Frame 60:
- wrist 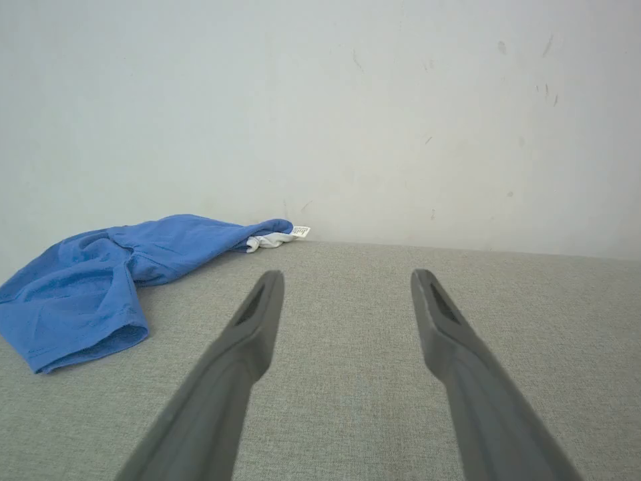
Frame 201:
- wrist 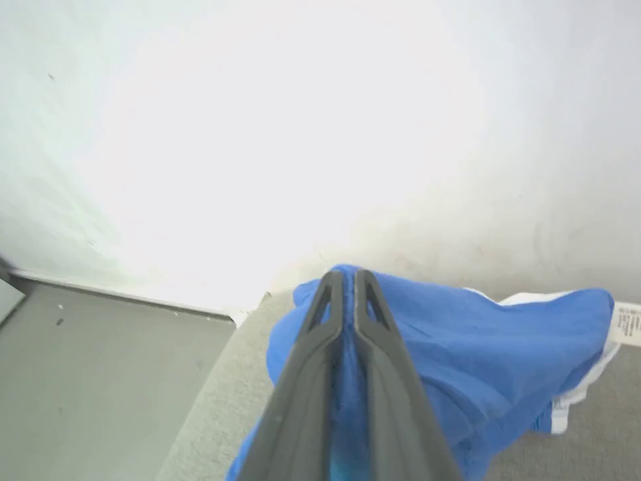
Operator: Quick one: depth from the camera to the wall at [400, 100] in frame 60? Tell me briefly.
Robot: Maybe 48.9 centimeters.
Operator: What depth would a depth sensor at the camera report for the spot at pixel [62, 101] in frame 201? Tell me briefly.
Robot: Maybe 46.6 centimeters.
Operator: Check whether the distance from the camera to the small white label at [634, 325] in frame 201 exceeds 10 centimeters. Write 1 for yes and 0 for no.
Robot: 1
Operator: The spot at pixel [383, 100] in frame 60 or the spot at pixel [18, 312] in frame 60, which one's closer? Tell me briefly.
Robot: The spot at pixel [18, 312] in frame 60 sits closer.
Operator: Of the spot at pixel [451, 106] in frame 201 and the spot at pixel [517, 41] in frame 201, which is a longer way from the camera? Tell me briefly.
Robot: The spot at pixel [451, 106] in frame 201, it's more distant.
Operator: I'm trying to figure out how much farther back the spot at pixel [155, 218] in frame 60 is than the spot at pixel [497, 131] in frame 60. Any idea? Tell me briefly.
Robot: 19.2 centimeters, approximately.
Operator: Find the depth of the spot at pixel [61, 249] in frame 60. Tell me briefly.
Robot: Approximately 43.9 centimeters.
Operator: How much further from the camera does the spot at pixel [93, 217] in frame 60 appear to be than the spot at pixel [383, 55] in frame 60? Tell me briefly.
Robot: 23.4 centimeters more distance.
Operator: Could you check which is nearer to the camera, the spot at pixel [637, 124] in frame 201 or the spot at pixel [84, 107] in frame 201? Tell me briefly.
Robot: The spot at pixel [637, 124] in frame 201 sits closer.
